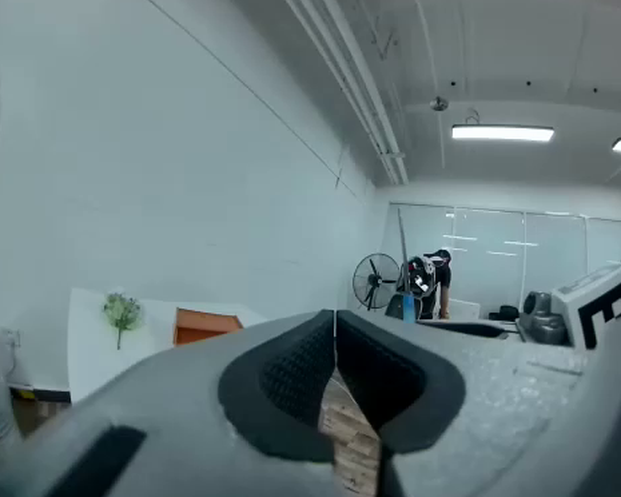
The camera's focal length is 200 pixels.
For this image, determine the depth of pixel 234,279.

Around 140.4 centimeters.

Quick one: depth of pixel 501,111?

Approximately 167.0 centimeters.

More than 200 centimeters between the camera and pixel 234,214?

No

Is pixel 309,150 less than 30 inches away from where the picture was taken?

No

